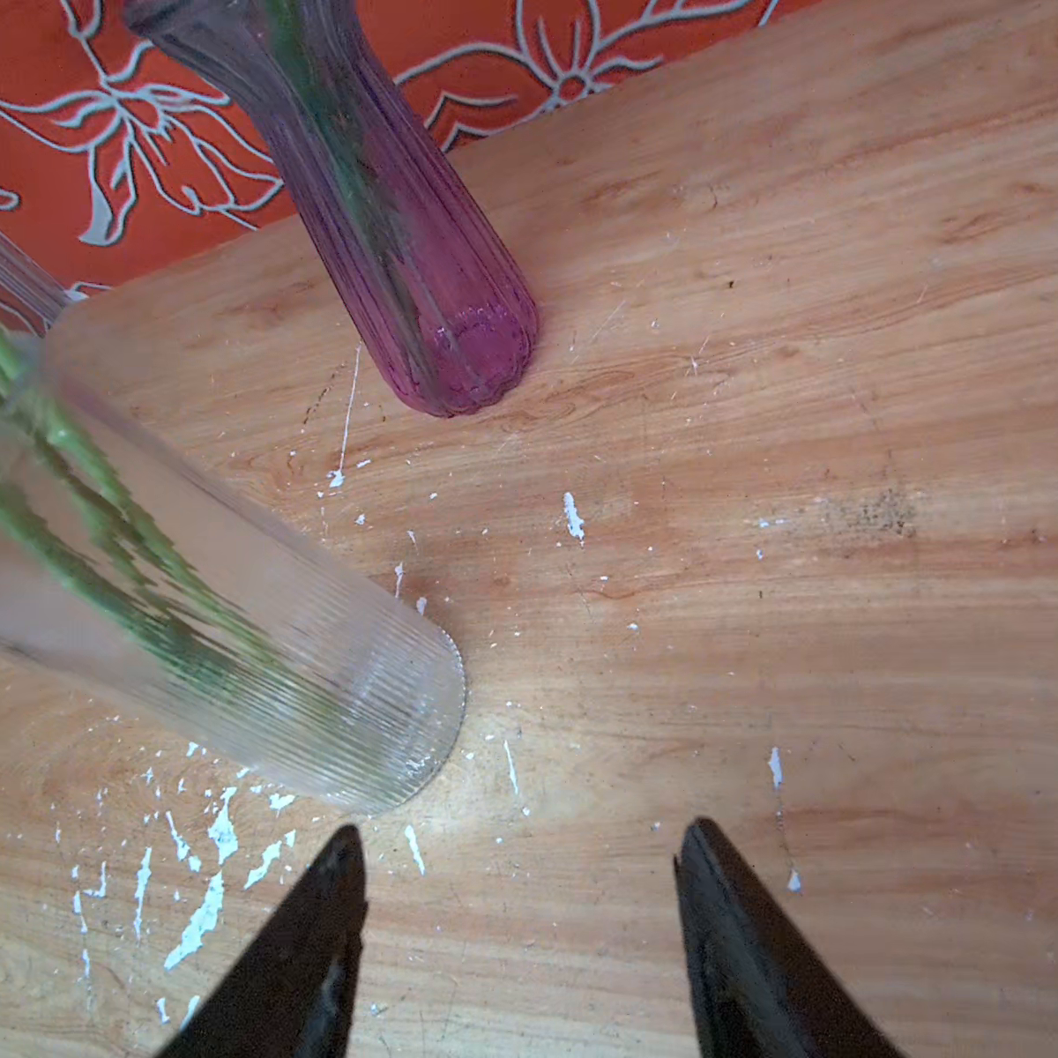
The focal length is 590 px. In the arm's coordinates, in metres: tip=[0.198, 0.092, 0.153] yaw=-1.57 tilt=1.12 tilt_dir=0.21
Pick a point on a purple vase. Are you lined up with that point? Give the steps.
Purple vase: pixel (414, 255)
Spot straight below the gripper: (688, 903)
Error right in the picture ≈ -0.076 m
Error up in the picture ≈ 0.261 m
Picture right, in the arm's axes = (cos(yaw), sin(yaw)) = (cos(-1.57), sin(-1.57)) = (0.001, -1.000)
Picture up, in the arm's axes = (-sin(yaw), cos(yaw)) = (1.000, 0.001)
Move = error right × picture right + error up × picture up = -0.076 × (0.001, -1.000) + 0.261 × (1.000, 0.001) = (0.261, 0.076) m
Target = tip + move = (0.198, 0.092) + (0.261, 0.076) = (0.459, 0.168) m
Length of the move = √(0.261² + 0.076²) = 0.272 m
Lined up (within 0.02 m)? 0.272 ≥ 0.02, so no
